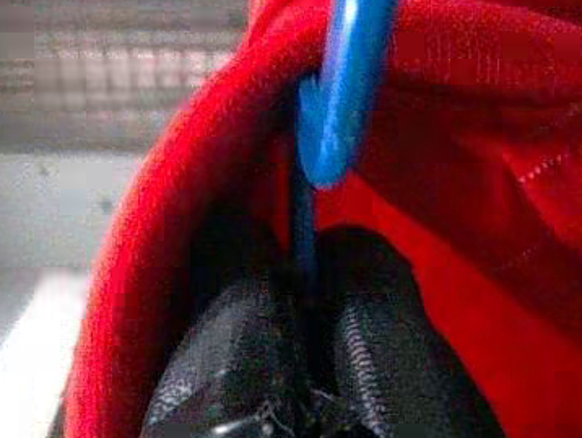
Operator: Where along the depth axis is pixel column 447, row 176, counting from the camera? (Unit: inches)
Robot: 4.3 inches.
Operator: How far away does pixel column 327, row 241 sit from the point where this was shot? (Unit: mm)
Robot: 89 millimetres.
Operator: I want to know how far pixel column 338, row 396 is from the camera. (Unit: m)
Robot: 0.067 metres.
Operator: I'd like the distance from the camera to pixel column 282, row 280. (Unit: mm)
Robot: 77 millimetres.
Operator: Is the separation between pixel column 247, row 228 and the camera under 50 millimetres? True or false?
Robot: False.
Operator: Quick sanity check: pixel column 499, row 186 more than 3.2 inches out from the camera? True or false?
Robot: True.
